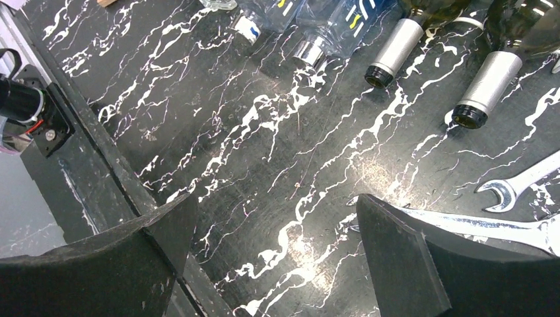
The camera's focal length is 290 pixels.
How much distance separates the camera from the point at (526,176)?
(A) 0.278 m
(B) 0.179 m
A
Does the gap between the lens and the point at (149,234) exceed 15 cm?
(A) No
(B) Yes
A
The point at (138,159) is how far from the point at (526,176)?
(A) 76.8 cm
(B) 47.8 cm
B
